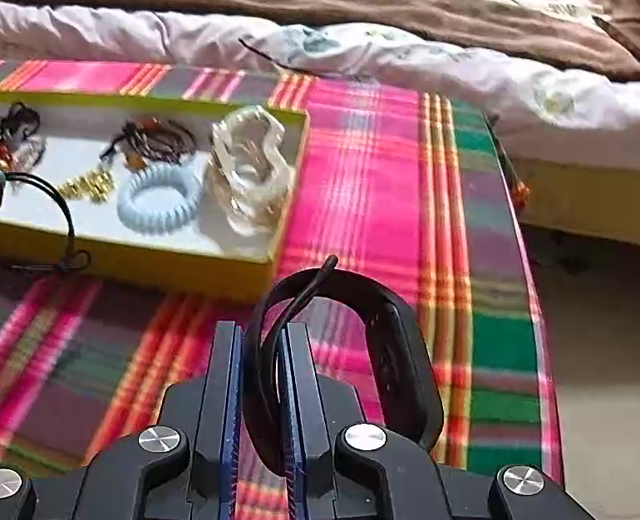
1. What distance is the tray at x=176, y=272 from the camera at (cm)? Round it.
25 cm
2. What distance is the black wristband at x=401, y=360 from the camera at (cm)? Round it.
14 cm
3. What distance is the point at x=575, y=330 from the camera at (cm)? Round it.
87 cm
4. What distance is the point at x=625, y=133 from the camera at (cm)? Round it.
66 cm
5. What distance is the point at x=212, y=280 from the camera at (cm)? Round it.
25 cm
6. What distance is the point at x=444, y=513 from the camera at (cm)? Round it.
7 cm
